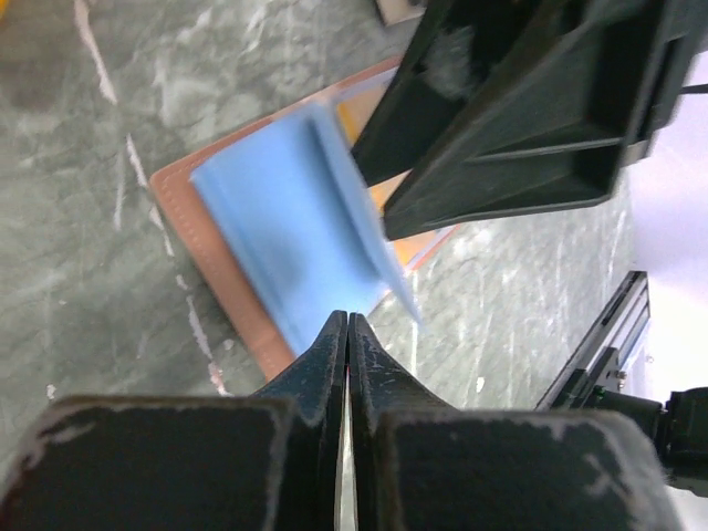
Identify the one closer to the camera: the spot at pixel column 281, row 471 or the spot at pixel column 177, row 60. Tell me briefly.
Closer: the spot at pixel column 281, row 471
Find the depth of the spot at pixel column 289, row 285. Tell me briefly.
Roughly 18.2 cm from the viewpoint.
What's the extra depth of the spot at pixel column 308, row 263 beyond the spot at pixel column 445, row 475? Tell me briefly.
About 15.6 cm further away.
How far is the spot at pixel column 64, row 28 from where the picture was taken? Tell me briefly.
About 12.8 cm.
